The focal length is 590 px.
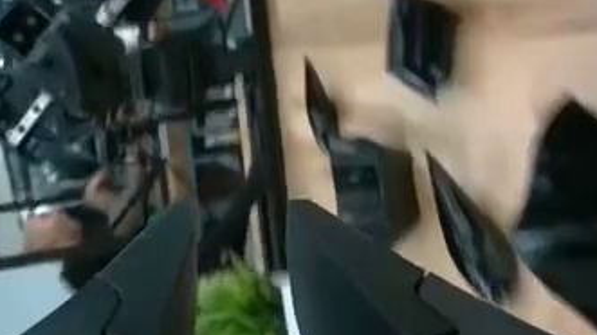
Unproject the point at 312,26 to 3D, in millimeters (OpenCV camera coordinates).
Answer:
(13, -138, 572)

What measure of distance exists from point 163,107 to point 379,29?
296 millimetres

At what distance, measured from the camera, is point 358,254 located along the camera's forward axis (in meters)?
0.09

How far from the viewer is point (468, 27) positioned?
0.36 metres

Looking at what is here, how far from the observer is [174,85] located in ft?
2.13

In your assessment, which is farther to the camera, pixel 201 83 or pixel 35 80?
pixel 201 83

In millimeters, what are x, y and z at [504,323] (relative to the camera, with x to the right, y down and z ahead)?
(22, 17, 69)

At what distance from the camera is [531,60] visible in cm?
32.1

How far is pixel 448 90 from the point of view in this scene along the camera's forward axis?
392mm

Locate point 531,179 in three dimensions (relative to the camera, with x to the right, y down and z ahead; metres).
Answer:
(0.103, 0.005, 0.285)

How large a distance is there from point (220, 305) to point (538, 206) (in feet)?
1.15

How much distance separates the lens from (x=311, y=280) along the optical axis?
0.09m

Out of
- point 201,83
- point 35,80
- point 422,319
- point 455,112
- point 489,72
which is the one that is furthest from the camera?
point 201,83

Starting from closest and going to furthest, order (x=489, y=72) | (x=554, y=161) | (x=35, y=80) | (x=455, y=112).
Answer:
1. (x=554, y=161)
2. (x=489, y=72)
3. (x=455, y=112)
4. (x=35, y=80)

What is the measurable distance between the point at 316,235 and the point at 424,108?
34.2 centimetres

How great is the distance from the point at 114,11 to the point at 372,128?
237 mm

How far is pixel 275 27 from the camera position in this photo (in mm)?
672

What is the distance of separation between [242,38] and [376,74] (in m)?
0.27

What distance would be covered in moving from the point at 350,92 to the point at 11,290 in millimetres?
3424

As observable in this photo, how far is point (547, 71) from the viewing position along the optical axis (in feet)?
1.02

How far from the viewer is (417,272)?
0.08 metres

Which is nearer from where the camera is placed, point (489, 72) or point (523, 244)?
point (523, 244)

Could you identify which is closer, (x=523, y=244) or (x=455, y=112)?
(x=523, y=244)
